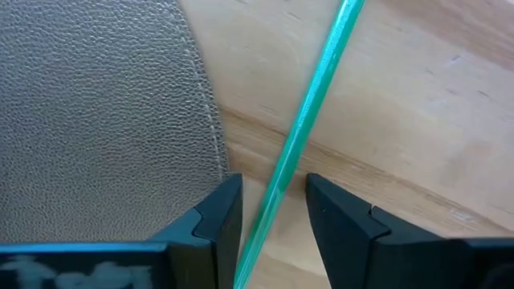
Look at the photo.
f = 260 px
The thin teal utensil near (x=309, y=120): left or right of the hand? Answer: Right, I think.
